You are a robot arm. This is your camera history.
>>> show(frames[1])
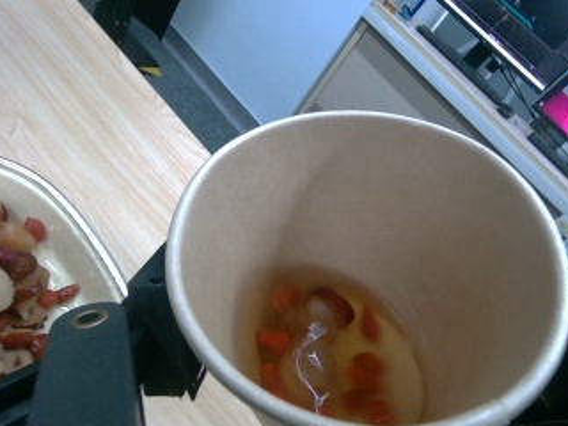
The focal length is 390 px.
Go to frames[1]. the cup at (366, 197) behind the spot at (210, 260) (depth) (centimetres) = 2.9
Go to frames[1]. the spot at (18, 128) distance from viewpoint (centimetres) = 35.9
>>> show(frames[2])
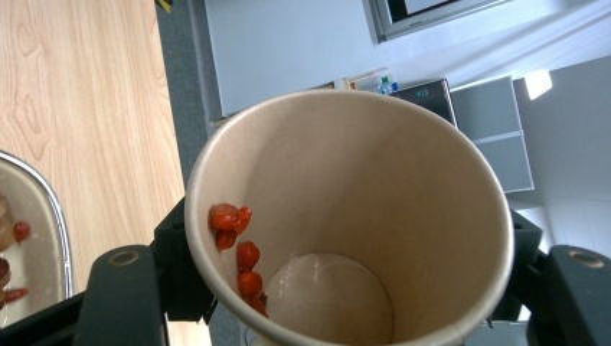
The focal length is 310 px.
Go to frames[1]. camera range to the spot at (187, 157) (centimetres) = 45.9
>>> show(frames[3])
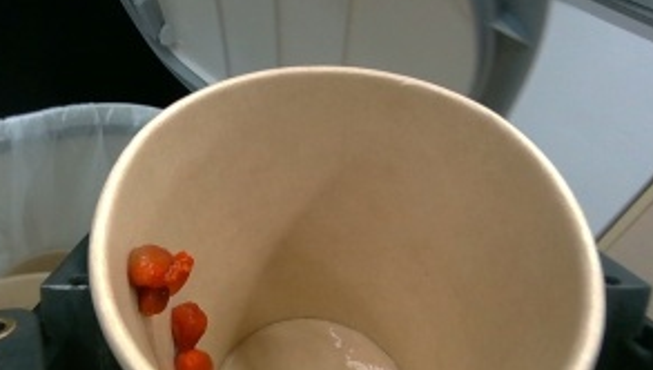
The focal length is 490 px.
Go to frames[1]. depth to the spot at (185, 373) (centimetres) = 7.9
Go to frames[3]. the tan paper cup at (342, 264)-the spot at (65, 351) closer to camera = spot at (65, 351)
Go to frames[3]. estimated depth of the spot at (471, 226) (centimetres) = 10.0
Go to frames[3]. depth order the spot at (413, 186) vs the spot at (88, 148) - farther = spot at (88, 148)
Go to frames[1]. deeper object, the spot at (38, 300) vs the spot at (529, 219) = spot at (38, 300)
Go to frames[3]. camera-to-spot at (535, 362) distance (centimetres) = 7.4
